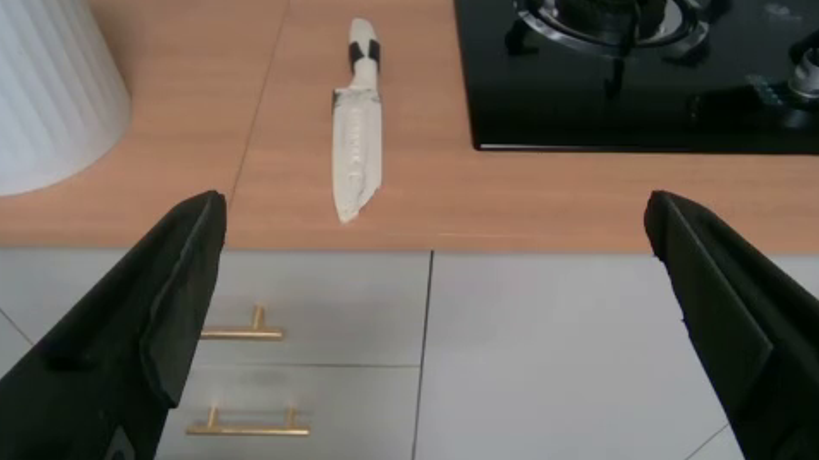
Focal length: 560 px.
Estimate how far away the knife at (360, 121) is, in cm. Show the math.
Physical span ~ 4.3 cm
Edges: (333, 121), (382, 121)
Span in pixels = 382 - 333 = 49 px
Depth = focal length * physical span / span in pixels = 560 * 4.3 / 49 = 49.1 cm
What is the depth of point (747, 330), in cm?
8.8
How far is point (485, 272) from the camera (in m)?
0.488
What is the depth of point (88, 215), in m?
0.431
